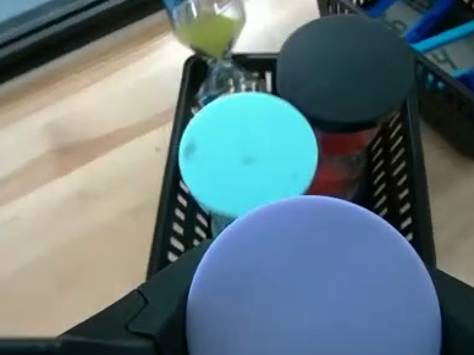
**To end up at the black-topped red cylinder at (347,71), should the teal-topped cylinder at (248,154) be nudged left or right?**
right

**In which vertical direction within the image would the gripper move toward the teal-topped cylinder at (248,154)?**
up

**what vertical direction in the picture gets the gripper closer to the black-topped red cylinder at (347,71), down or up?**
up

